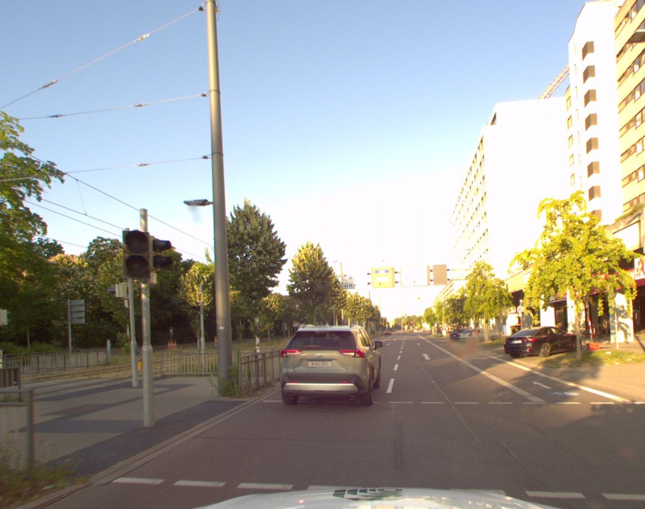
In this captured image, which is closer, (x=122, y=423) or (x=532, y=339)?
(x=122, y=423)

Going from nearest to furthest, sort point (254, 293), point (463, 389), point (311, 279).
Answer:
point (463, 389) → point (254, 293) → point (311, 279)

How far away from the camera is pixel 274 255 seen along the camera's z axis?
1766 centimetres

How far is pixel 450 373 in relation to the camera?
48.8 feet

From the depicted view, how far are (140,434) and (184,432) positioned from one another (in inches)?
26.4

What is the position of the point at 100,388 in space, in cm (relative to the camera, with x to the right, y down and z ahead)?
(-696, 422, 1367)

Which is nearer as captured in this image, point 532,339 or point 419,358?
point 532,339

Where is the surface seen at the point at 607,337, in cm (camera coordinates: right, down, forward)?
(2218, 626, 3059)

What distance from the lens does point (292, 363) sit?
750 centimetres

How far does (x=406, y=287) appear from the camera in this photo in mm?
39565

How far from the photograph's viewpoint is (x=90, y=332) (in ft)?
147

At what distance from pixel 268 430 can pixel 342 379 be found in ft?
5.10

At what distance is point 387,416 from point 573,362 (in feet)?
38.3

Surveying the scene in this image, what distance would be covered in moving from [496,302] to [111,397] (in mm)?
32310

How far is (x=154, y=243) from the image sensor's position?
7710mm

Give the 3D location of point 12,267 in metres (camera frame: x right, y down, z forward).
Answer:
(-26.86, 1.41, 40.43)

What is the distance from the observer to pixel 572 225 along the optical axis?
16.4 meters

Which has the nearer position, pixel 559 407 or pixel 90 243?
pixel 559 407

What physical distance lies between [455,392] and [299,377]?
4.71 metres

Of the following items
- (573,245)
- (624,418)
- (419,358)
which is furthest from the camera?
(419,358)

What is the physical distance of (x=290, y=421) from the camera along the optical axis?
7.25 meters

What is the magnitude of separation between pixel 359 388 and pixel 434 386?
501 cm

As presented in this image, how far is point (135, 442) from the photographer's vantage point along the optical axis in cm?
612
